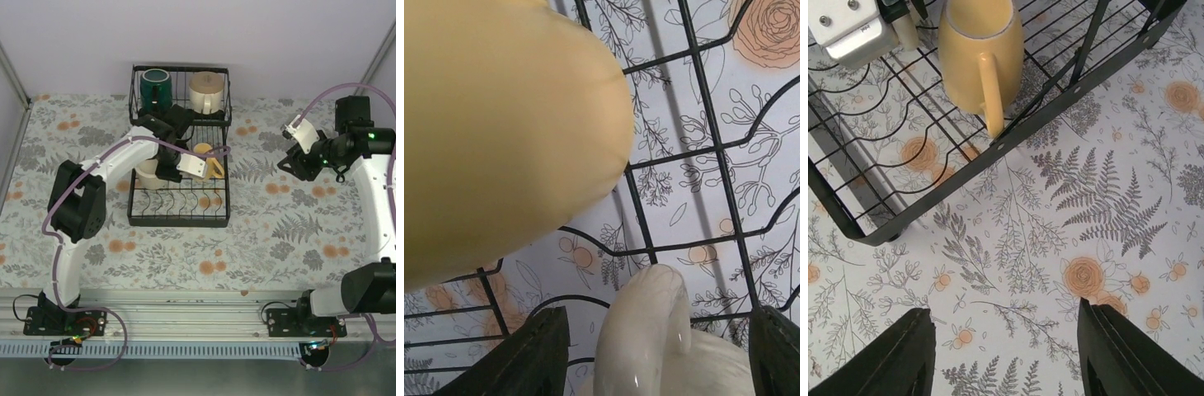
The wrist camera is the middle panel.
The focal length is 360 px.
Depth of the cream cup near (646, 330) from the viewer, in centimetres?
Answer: 9.1 centimetres.
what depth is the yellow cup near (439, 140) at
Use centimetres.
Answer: Roughly 6.3 centimetres.
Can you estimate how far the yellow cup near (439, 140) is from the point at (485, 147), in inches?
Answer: Straight line: 0.4 inches.
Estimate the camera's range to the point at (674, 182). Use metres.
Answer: Maybe 0.162 metres.
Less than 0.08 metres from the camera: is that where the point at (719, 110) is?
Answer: No
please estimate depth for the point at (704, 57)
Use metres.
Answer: Around 0.143 metres.
